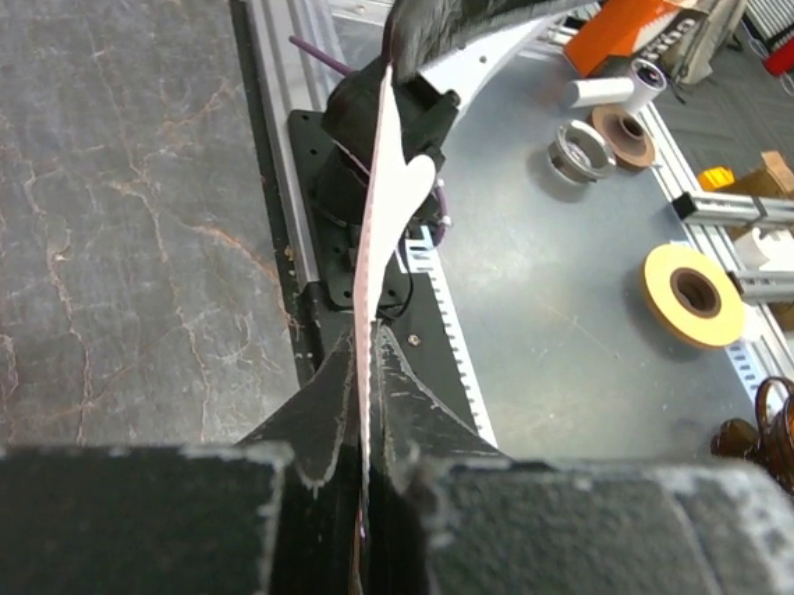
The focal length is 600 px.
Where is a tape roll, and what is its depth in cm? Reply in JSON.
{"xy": [694, 298], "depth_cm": 64.1}
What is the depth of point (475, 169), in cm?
62.4
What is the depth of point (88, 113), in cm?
46.7
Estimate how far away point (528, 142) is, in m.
0.689
